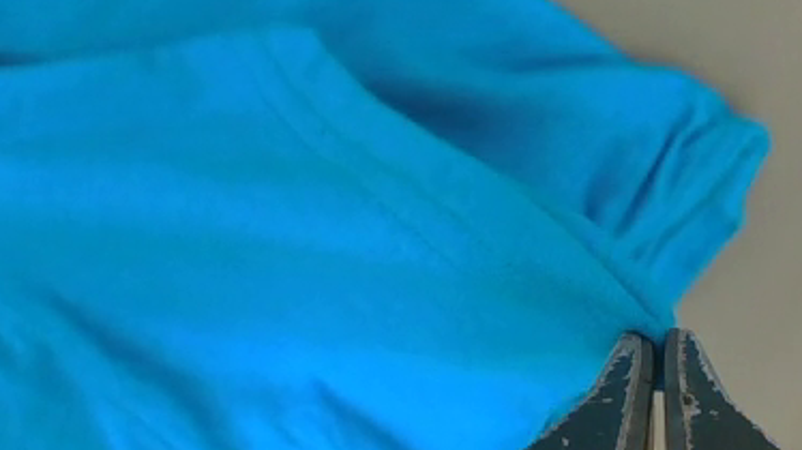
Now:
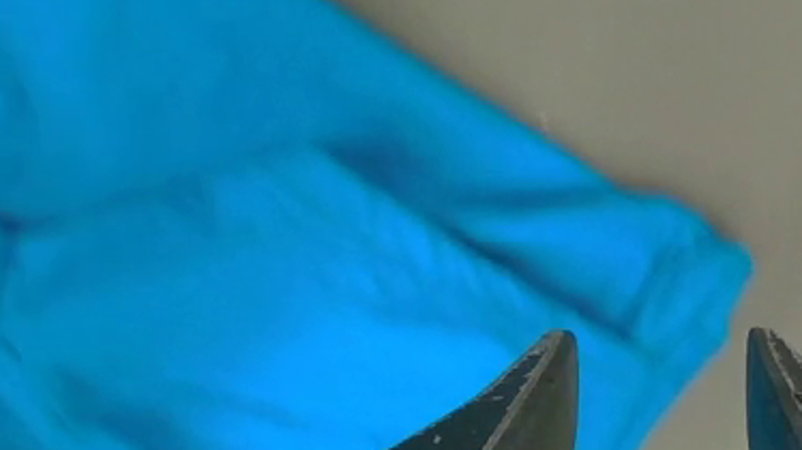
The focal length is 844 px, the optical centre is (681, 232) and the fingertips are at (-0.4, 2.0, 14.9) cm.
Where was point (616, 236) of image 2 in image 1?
[625, 108]
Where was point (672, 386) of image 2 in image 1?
[687, 271]
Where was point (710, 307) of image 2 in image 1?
[727, 186]
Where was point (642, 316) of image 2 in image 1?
[655, 190]
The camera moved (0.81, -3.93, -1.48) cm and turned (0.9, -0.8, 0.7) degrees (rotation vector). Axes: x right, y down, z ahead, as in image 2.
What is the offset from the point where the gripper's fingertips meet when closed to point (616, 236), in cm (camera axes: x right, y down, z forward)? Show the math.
Same point in image 1: (625, 108)
Lens distortion: small
With the camera's turn undone = (625, 108) rotated by (-0.9, 0.8, -0.7) degrees = (636, 122)
Disparity in y = 122 - 236 = -114 px
Pixels from centre = 122 - 232 = -110 px
Depth = (focal length * move down - pixels from centre * move ahead) / disparity = (844 * (-3.93) - (-110) * (-1.48)) / (-114) = (-3316.92 - 162.8) / (-114) = -3479.72 / (-114) = 30.5 cm
Right of the camera = (x - centre x) * depth / focal length = (616 - 681) * 30.5 / 844 = -2.3 cm
Down from the camera = (y - centre y) * depth / focal length = (236 - 232) * 30.5 / 844 = 0.1 cm
Offset = (right, down, depth) - fingertips = (-2.3, 0.1, 30.5) - (-0.4, 2.0, 14.9) = (-1.9, -1.9, 15.6) cm
If I closed now, would that point be between the fingertips? no
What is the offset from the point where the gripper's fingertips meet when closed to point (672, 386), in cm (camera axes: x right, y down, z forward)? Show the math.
Same point in image 1: (687, 271)
Lens distortion: small
With the camera's turn undone = (687, 271) rotated by (-0.9, 0.8, -0.7) degrees = (699, 284)
Disparity in y = 284 - 386 = -102 px
Pixels from centre = 284 - 232 = 52 px
Depth = (focal length * move down - pixels from centre * move ahead) / disparity = (844 * (-3.93) - 52 * (-1.48)) / (-102) = (-3316.92 - (-76.96)) / (-102) = -3239.96 / (-102) = 31.8 cm
Right of the camera = (x - centre x) * depth / focal length = (672 - 681) * 31.8 / 844 = -0.3 cm
Down from the camera = (y - centre y) * depth / focal length = (386 - 232) * 31.8 / 844 = 5.8 cm
Offset = (right, down, depth) - fingertips = (-0.3, 5.8, 31.8) - (-0.4, 2.0, 14.9) = (0.1, 3.8, 16.9) cm
If I closed now, would that point be between the fingertips? no
